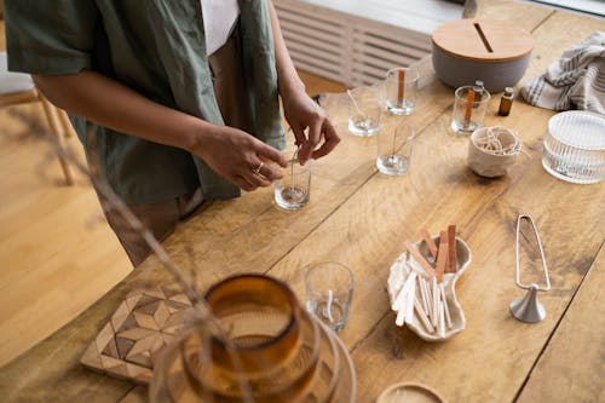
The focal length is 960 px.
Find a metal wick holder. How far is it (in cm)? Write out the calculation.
Position in the image: (530, 299)
Opposite edges: (526, 214), (530, 322)
Size in pixels = √((530 - 526)² + (322 - 214)²) = 108 px
Real size ≈ 17.2 cm
Distance from the camera = focal length · real size / size in pixels = 960 · 17.2 / 108 = 152.9 cm
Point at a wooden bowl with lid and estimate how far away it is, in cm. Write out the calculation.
Position in the image: (480, 52)
Opposite edges: (433, 52), (530, 53)
Size in pixels = √((530 - 433)² + (53 - 52)²) = 97 px
Real size ≈ 20.9 cm
Distance from the camera = focal length · real size / size in pixels = 960 · 20.9 / 97 = 206.8 cm
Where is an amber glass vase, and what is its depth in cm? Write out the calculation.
Position in the image: (254, 352)
Opposite edges: (162, 352), (346, 350)
Size in pixels = √((346 - 162)² + (352 - 350)²) = 184 px
Real size ≈ 21.4 cm
Distance from the camera = focal length · real size / size in pixels = 960 · 21.4 / 184 = 111.7 cm
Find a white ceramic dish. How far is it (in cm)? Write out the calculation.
Position in the image: (448, 286)
Opposite edges: (433, 236), (439, 340)
Size in pixels = √((439 - 433)² + (340 - 236)²) = 104 px
Real size ≈ 17.1 cm
Distance from the camera = focal length · real size / size in pixels = 960 · 17.1 / 104 = 157.8 cm
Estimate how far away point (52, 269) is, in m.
2.788
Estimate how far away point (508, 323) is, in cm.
152.6
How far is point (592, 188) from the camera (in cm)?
181.6
